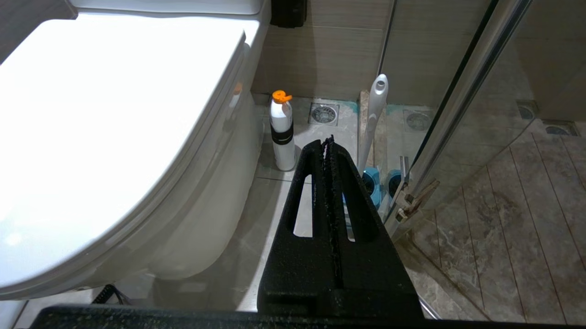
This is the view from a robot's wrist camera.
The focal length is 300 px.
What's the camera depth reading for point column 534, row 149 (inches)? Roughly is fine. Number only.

34

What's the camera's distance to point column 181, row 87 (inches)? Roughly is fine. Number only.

17

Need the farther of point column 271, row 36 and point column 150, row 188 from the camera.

point column 271, row 36

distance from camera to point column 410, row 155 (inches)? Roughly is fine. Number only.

19

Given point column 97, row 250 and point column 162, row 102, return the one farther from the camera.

point column 162, row 102

